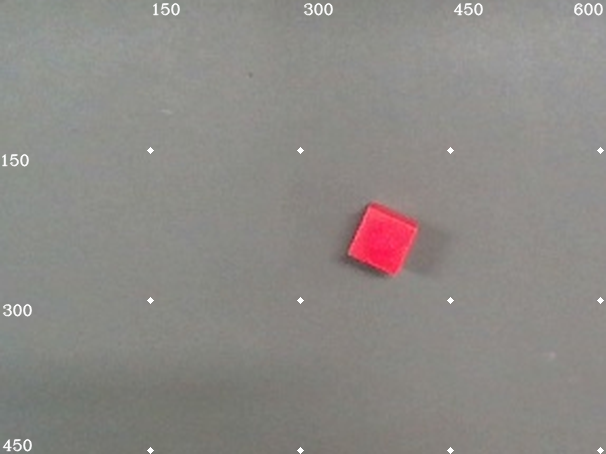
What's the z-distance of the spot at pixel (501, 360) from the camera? 578 mm
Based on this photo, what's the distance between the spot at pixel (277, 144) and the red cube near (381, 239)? 100 mm
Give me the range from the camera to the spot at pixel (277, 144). 583 mm
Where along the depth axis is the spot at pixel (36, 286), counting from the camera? 615 mm
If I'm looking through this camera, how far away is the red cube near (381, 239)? 547 mm
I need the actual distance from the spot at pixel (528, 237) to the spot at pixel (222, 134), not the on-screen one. 224 mm
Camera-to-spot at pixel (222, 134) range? 587 mm
